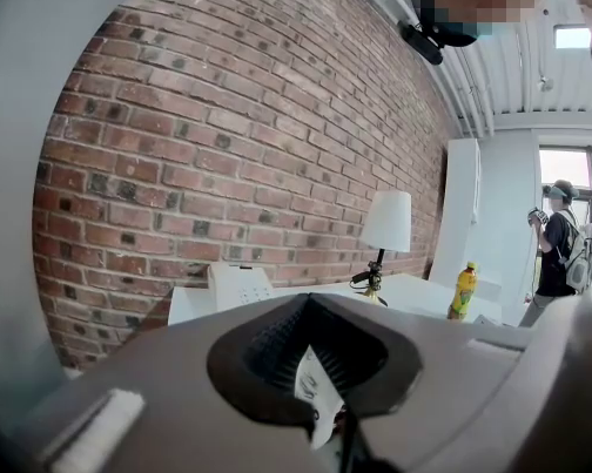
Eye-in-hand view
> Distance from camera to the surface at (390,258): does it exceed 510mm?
yes
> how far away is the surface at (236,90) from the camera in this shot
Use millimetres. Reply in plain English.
From the look of it, the surface at (236,90) is 383mm from the camera.
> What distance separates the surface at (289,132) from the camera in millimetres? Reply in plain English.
The depth at the surface at (289,132) is 494mm.
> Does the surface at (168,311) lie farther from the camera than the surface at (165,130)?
yes
